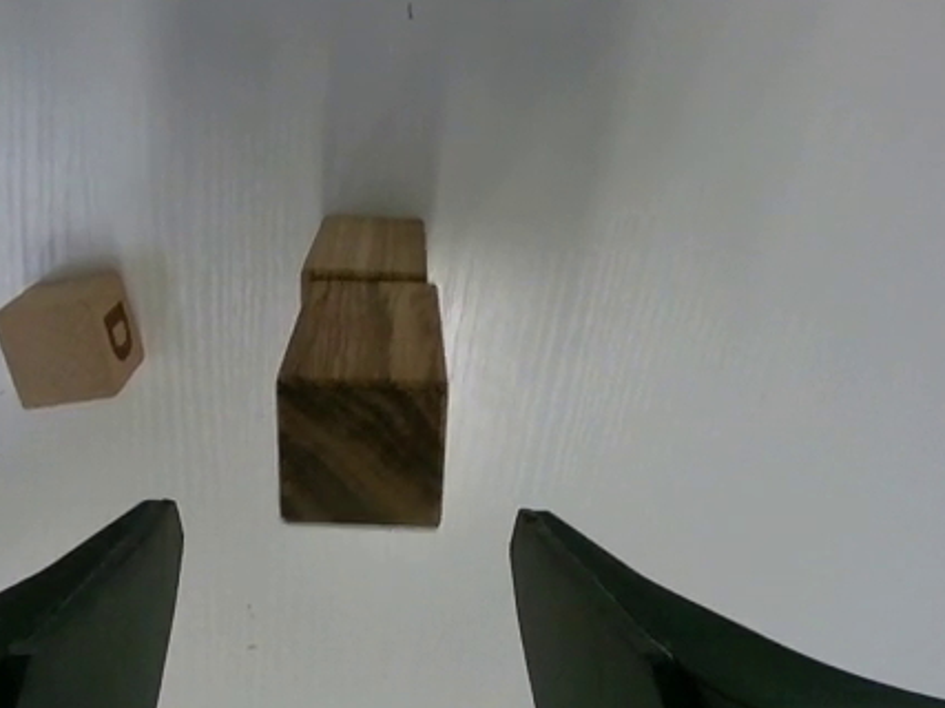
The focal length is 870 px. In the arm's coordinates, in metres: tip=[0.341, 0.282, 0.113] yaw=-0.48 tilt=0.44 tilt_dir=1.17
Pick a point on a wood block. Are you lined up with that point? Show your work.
Wood block: at (69, 341)
Spot straight below the gripper: (340, 505)
Error right in the image ≈ -0.080 m
Error up in the image ≈ -0.004 m
Image right, in the arm's axes = (cos(yaw), sin(yaw)) = (cos(-0.48), sin(-0.48)) = (0.887, -0.462)
Image up, in the arm's axes = (-sin(yaw), cos(yaw)) = (0.462, 0.887)
Move = error right × image right + error up × image up = -0.080 × (0.887, -0.462) + (-0.004) × (0.462, 0.887) = (-0.073, 0.033) m
Target = tip + move = (0.341, 0.282) + (-0.073, 0.033) = (0.268, 0.315) m
Length of the move = √((-0.073)² + 0.033²) = 0.080 m
Lined up (within 0.02 m)? 0.080 ≥ 0.02, so no
